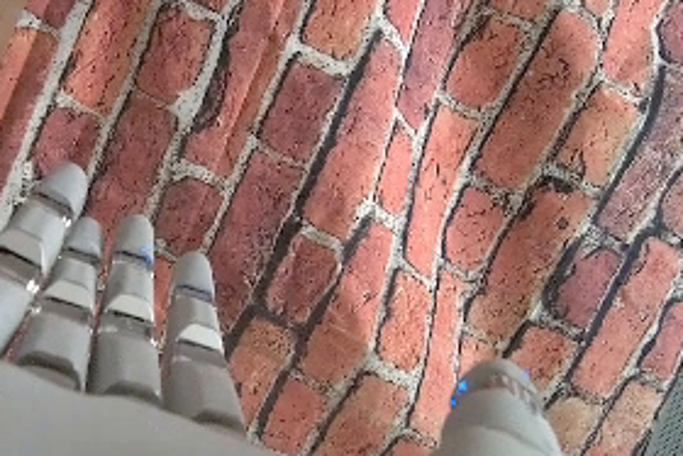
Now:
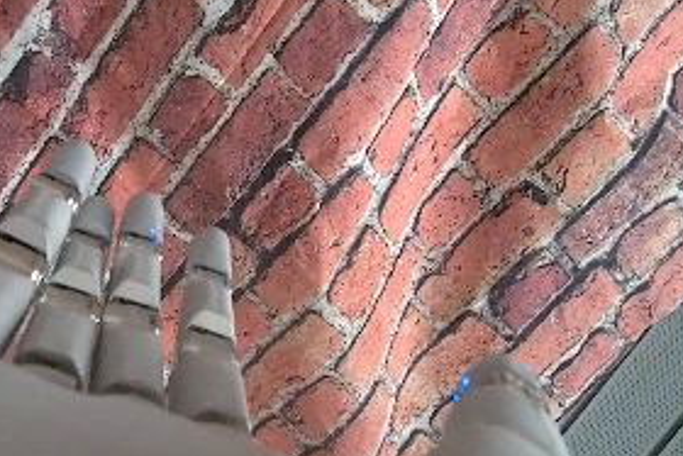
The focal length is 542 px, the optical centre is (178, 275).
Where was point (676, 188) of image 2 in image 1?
out of view
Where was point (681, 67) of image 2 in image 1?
[661, 19]
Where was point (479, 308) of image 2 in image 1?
[536, 316]
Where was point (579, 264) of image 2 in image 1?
[627, 241]
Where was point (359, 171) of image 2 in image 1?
[372, 219]
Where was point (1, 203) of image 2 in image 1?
hidden
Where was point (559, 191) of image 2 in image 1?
[581, 175]
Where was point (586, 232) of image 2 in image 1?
[623, 207]
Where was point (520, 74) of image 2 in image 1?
[502, 76]
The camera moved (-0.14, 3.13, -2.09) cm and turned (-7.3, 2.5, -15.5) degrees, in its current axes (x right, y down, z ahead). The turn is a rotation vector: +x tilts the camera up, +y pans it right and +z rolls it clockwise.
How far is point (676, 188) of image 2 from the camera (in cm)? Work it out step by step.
Same point in image 1: out of view, so can't triangulate
Depth: about 62.3 cm
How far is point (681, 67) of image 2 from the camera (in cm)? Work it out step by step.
Same point in image 1: (661, 19)
Lens distortion: small, but non-square pixels can throw off triangulation
Depth: about 62.6 cm
